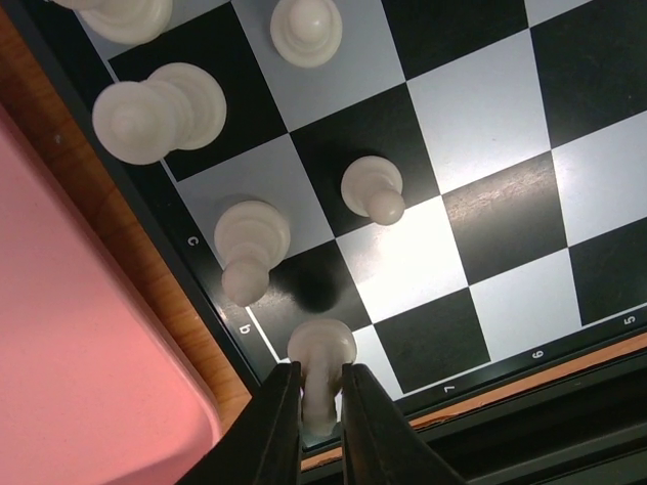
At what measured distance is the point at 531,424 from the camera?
0.189 meters

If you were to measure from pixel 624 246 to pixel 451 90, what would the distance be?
7.4 centimetres

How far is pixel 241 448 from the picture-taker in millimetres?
57

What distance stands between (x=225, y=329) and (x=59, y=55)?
0.082 metres

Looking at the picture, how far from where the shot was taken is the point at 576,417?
185 millimetres

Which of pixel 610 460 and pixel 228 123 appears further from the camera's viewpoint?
pixel 610 460

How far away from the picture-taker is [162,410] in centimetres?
14.7

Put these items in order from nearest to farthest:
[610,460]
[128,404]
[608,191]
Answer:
[608,191], [128,404], [610,460]

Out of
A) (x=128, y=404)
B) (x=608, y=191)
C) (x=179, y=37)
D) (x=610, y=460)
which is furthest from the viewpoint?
(x=610, y=460)

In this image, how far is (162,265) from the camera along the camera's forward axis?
0.422 ft

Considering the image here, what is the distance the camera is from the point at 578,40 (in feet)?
0.318

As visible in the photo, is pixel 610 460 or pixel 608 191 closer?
pixel 608 191

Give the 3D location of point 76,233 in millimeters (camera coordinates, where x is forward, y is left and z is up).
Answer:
(107, 67, 2)

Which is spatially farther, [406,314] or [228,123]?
[406,314]

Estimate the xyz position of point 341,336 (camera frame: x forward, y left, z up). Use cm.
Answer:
(10.7, -0.5, -2.5)

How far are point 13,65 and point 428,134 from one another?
110 mm

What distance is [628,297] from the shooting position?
0.419ft

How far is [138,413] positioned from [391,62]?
0.146 metres

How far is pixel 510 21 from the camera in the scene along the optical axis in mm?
94

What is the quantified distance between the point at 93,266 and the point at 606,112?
0.475ft

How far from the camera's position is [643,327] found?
133 mm

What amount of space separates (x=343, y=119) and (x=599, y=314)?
0.105 m

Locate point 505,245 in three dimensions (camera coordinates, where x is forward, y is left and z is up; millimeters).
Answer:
(117, -53, -1)
